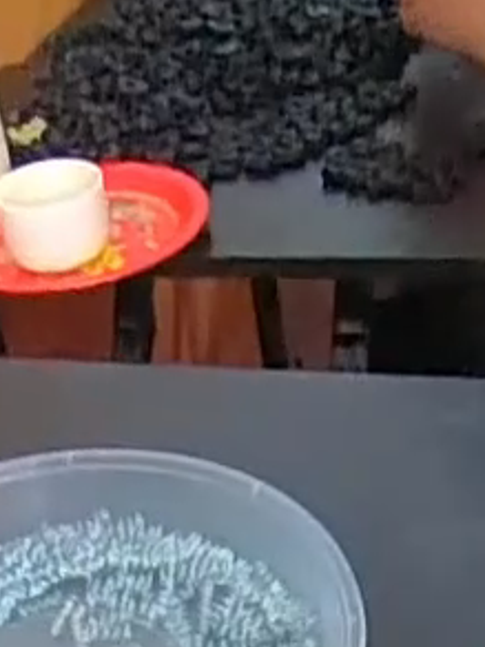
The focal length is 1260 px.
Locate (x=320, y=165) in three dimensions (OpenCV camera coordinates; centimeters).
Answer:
(5.3, -10.7, 87.2)

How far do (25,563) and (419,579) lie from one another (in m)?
0.171

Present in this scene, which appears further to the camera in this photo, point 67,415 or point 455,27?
point 455,27

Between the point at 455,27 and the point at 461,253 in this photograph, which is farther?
the point at 455,27

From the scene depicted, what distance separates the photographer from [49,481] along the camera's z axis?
54.3cm

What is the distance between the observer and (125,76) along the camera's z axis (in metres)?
0.932

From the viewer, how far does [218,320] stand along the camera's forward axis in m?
0.992

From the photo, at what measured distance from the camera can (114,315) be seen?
37.38 inches

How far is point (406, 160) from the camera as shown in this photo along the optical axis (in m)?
0.847

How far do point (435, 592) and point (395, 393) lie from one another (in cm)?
11.3

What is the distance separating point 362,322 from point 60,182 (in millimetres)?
253

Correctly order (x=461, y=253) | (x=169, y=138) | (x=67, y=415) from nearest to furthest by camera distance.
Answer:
(x=67, y=415), (x=461, y=253), (x=169, y=138)

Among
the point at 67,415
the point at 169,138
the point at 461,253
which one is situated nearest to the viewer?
the point at 67,415

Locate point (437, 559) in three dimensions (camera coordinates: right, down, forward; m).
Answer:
(0.085, 0.103, 0.540)

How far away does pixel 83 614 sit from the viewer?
1.649 ft

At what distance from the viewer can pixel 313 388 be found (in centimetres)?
62.9

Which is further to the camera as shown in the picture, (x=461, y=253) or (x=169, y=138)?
(x=169, y=138)

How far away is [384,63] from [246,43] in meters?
0.107

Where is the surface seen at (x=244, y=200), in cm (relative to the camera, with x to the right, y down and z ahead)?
(0.1, -7.9, 83.3)

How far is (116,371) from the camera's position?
2.183 ft

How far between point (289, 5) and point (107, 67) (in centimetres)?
17.8

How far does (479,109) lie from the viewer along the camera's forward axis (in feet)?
2.931

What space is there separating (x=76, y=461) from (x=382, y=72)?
0.535 meters
